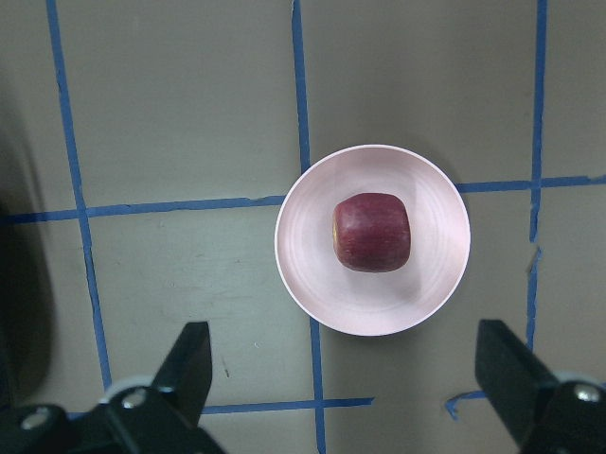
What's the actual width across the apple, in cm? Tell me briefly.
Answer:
About 6.8cm.
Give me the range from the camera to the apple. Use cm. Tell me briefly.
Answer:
Estimated at 38.9cm.
